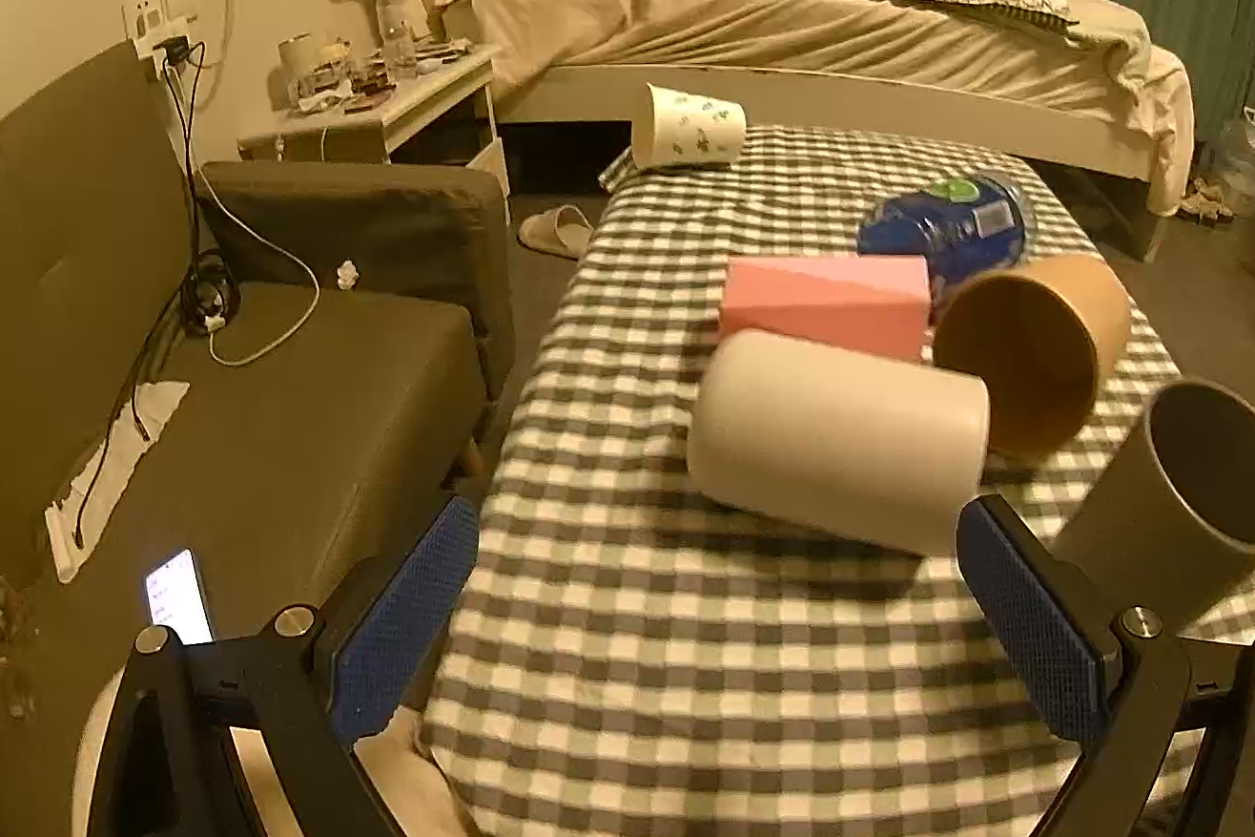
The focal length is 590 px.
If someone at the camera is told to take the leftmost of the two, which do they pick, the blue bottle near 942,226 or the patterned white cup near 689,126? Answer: the patterned white cup
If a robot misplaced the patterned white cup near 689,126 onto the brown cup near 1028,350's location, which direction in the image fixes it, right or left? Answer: left
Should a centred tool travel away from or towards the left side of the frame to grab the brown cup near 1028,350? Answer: away from
